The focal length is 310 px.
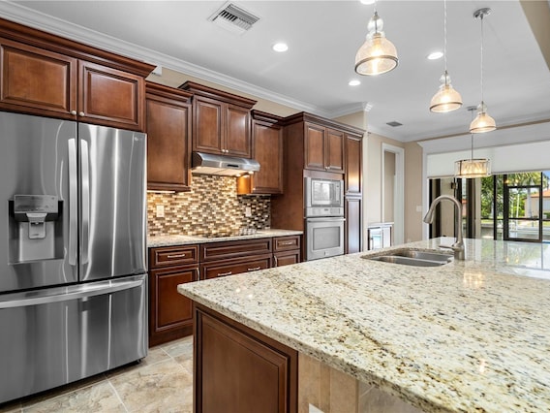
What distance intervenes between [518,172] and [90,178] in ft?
21.1

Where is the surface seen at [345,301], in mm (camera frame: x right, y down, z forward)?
(224, 305, 1002)

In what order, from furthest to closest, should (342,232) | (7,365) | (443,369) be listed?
(342,232) → (7,365) → (443,369)

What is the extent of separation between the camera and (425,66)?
341cm

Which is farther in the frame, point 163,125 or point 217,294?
point 163,125

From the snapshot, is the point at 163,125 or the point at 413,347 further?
the point at 163,125

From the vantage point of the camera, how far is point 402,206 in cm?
682

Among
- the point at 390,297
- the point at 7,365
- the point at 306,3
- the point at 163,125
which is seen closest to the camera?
the point at 390,297

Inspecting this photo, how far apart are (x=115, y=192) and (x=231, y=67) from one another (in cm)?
196

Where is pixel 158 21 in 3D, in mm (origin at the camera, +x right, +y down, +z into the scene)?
(-959, -1516, 2593)

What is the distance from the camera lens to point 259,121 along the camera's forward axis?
3.75 meters

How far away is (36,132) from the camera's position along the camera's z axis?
6.41ft

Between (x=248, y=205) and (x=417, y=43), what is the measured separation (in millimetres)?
2500

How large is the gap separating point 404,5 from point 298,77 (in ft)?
4.89

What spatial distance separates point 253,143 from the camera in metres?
3.64

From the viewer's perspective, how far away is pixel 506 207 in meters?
6.21

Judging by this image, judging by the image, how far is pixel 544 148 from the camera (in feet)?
17.0

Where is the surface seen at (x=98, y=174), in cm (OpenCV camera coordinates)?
(-121, -22, 216)

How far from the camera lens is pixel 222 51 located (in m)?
3.09

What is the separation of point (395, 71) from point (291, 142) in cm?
141

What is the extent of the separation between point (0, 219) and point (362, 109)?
432cm

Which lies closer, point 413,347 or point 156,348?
point 413,347

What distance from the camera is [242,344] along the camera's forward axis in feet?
3.26
